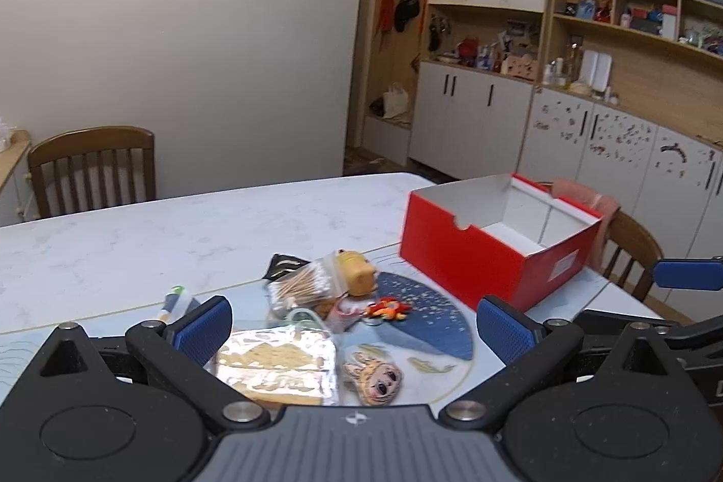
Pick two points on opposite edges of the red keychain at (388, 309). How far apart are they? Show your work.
Physical size ≈ 5.3 cm
Endpoints: (367, 307), (409, 311)
Apparent size = √((409 − 367)² + (311 − 307)²) = 42 px
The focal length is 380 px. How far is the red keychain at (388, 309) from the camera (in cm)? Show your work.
Depth = focal length × physical size ÷ apparent size = 380 × 5.3 ÷ 42 = 48.0 cm
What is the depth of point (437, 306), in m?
0.481
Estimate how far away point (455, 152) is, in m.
2.687
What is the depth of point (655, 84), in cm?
164.2
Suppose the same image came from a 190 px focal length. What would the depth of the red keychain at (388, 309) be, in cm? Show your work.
Depth = focal length × physical size ÷ apparent size = 190 × 5.3 ÷ 42 = 24.0 cm
